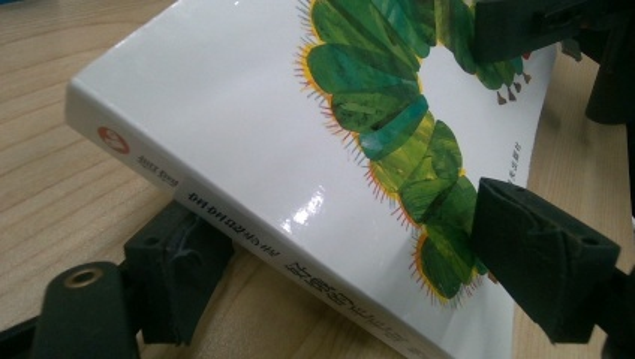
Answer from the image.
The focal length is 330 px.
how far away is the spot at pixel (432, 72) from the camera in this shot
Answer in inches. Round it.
4
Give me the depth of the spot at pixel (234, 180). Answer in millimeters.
60
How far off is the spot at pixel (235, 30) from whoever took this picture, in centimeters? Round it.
7
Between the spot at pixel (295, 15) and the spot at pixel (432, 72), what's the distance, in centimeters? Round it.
5
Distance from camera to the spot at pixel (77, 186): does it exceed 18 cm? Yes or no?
No
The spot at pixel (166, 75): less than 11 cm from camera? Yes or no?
Yes
